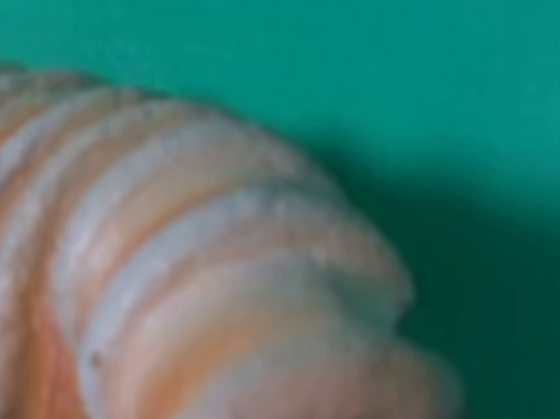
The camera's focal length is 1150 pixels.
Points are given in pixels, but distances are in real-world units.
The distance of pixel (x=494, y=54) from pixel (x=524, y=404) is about 5.4 centimetres.
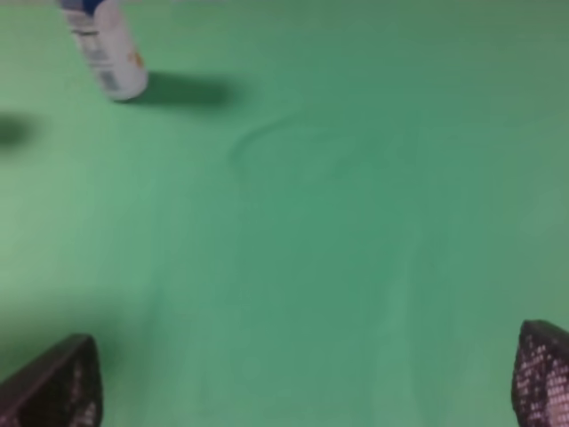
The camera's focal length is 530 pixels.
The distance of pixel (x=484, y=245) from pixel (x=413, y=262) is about 5.6 centimetres.
